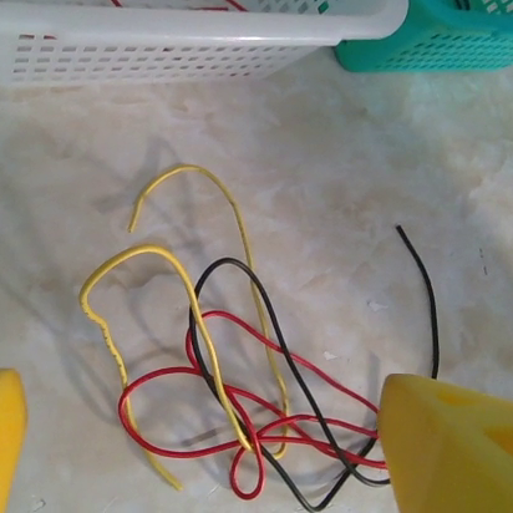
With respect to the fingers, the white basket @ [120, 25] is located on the left.
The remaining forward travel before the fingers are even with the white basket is 14.3cm.
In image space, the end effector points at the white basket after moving up.
